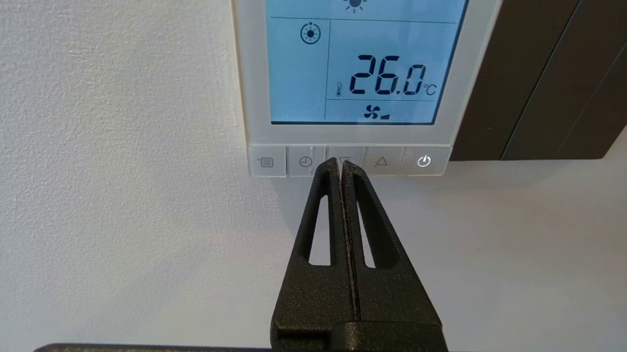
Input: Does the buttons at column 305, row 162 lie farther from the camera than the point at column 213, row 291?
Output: no
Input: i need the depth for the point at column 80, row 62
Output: 11.6 centimetres
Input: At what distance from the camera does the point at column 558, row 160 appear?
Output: 15.5 centimetres
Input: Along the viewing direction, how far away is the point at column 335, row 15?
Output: 9.5 centimetres
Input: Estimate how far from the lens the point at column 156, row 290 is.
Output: 19.5 centimetres
